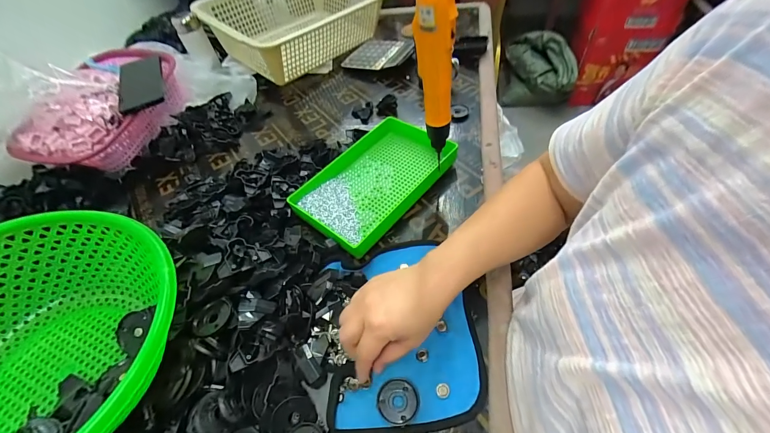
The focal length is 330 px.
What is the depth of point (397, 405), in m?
0.338
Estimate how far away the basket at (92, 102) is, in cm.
66.7
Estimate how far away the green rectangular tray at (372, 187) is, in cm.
52.9
